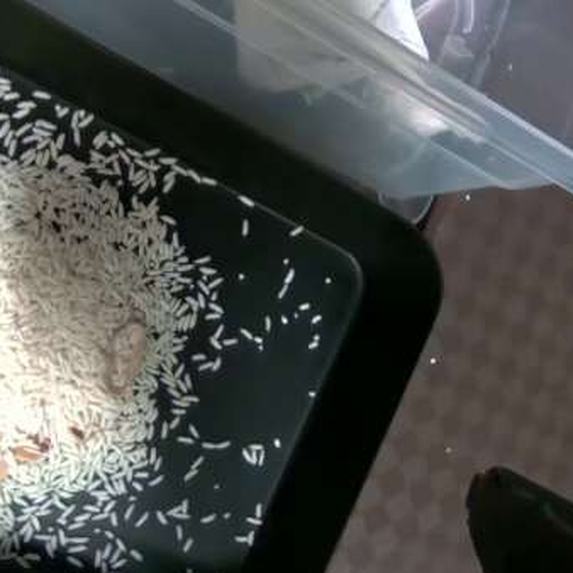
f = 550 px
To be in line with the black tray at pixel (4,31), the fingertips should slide 71 mm to the left.
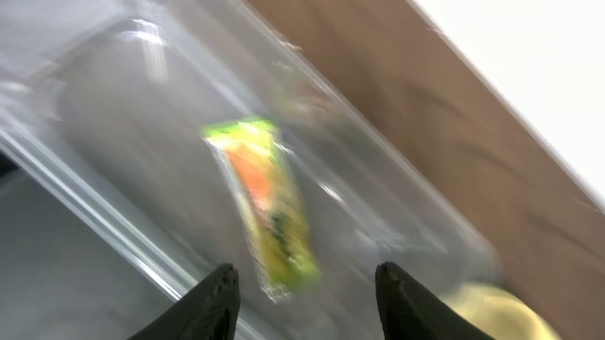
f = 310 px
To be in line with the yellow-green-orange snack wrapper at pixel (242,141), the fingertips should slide 49 mm to the left.
